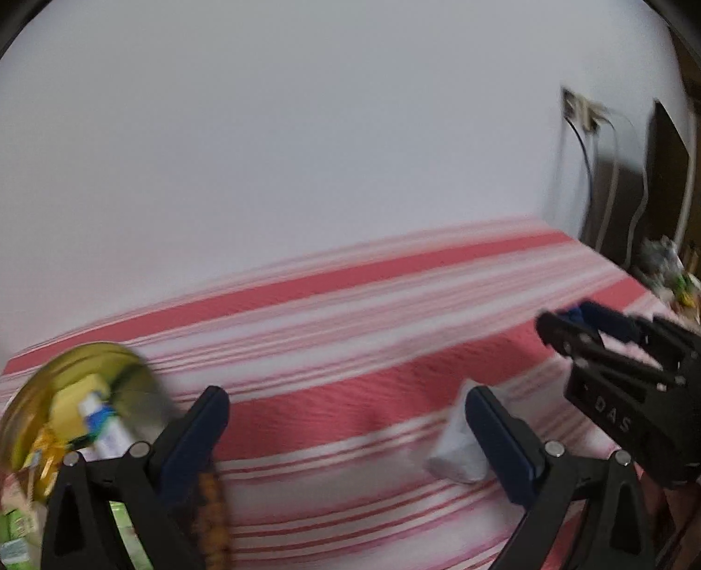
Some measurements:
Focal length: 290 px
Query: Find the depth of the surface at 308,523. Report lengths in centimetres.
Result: Approx. 11.1 cm.
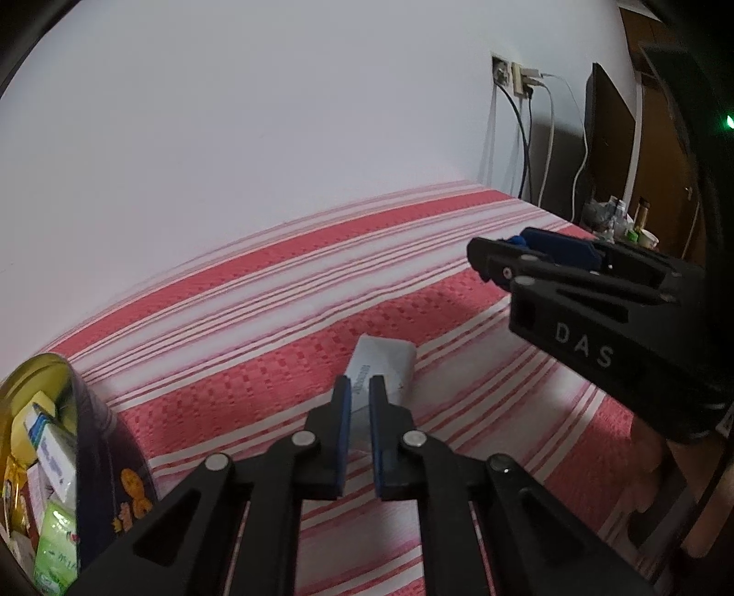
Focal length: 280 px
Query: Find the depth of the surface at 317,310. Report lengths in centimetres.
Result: Approx. 21.3 cm.
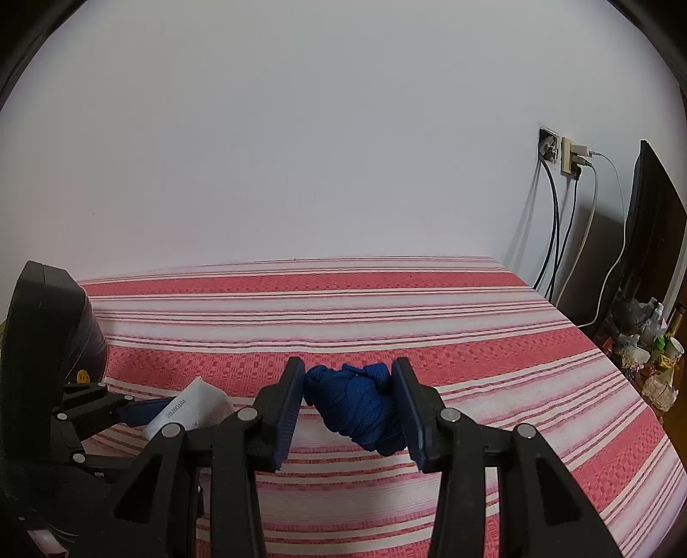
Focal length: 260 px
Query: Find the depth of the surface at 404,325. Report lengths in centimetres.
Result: Approx. 25.9 cm.
